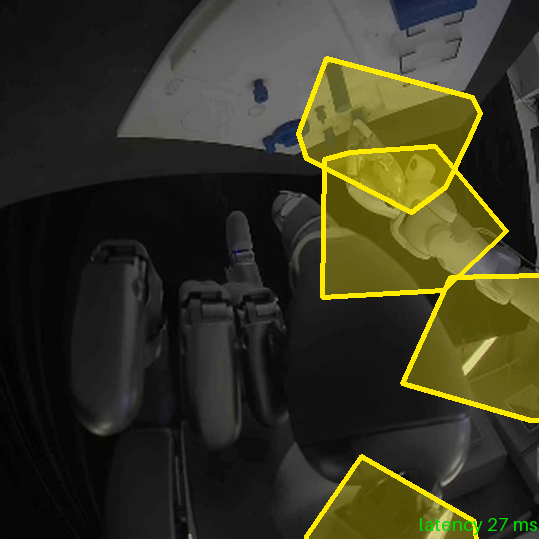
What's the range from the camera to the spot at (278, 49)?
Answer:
145 millimeters
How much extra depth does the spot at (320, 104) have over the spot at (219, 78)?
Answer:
127 millimeters
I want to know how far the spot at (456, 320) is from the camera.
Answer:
1228 millimeters
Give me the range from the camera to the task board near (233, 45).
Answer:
130 millimeters
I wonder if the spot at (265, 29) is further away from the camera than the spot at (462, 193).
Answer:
No
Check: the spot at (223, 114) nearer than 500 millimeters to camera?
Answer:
Yes
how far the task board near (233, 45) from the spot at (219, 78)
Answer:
34 millimeters
